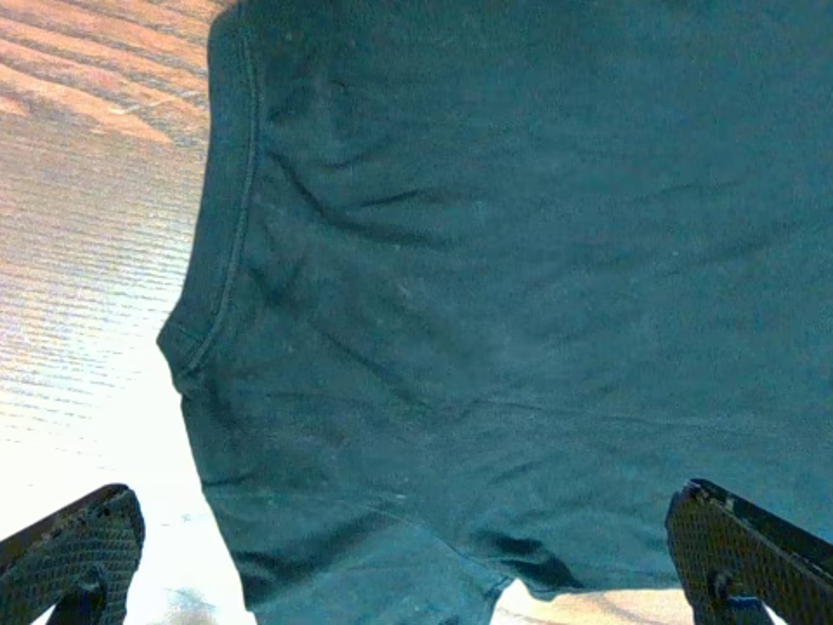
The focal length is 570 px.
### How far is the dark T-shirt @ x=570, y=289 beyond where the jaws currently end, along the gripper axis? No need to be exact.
21 centimeters

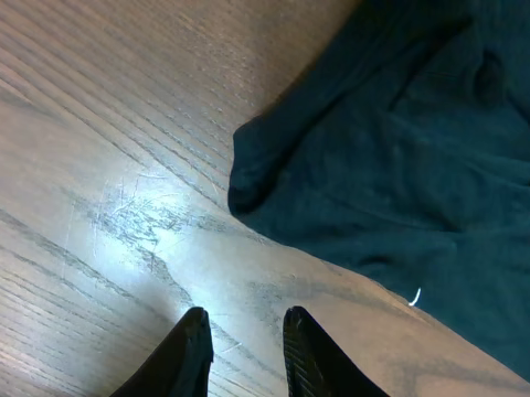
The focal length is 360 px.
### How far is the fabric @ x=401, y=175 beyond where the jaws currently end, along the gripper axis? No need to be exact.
12 centimeters

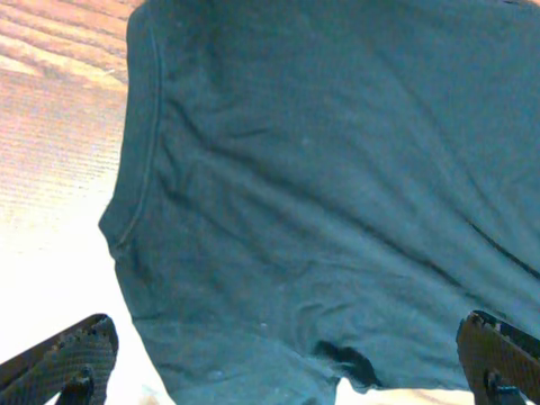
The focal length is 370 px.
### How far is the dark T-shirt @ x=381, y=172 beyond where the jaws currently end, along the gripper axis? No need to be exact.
21 centimeters

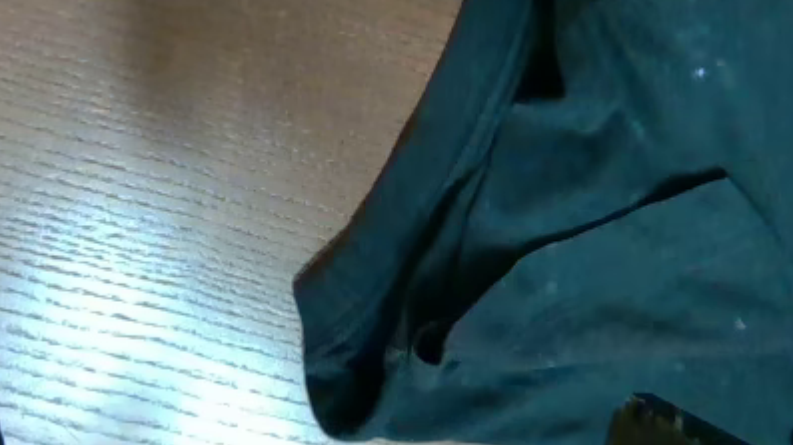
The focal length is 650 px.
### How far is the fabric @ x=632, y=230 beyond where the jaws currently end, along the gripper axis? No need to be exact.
13 centimeters

